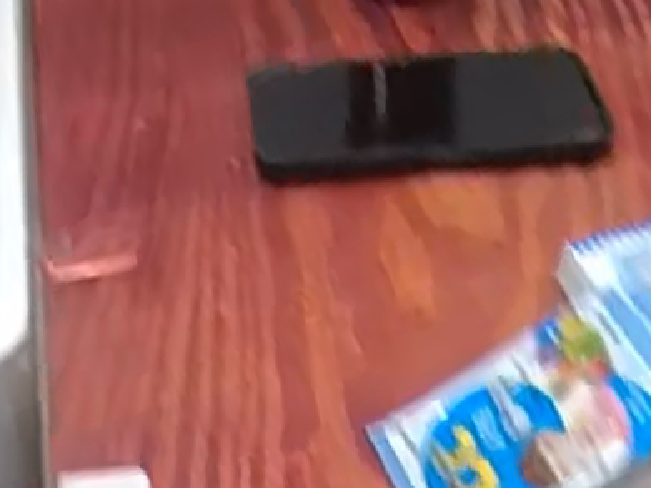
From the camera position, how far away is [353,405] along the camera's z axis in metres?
0.504

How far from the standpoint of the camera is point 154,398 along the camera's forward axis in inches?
19.74

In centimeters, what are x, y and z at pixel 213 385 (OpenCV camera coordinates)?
(-4.5, 5.6, 51.2)

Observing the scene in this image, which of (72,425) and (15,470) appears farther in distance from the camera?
(15,470)

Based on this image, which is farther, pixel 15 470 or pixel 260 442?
pixel 15 470

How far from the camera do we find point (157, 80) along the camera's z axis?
658 mm

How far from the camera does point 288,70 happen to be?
652mm

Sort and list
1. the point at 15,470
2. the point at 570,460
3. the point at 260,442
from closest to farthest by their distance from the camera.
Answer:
the point at 570,460, the point at 260,442, the point at 15,470

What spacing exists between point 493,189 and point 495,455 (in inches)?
6.63

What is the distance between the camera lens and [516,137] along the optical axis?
0.612m

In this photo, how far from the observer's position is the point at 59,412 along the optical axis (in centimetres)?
49.6

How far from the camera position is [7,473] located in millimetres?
546

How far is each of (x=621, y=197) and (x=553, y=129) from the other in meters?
0.047

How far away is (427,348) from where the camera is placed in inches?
20.38

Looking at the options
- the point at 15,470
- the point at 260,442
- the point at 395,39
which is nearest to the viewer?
the point at 260,442

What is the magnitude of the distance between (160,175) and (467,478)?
224 millimetres

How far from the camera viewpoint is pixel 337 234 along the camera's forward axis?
1.919 feet

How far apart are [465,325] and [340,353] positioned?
0.172ft

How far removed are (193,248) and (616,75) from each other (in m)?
0.243

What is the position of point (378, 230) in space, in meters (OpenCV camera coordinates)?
(0.024, -0.006, 0.584)

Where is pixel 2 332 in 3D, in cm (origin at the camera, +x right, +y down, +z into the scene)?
(-13.2, 3.6, 51.2)

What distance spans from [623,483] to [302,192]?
0.716 ft

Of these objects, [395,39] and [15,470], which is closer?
[15,470]
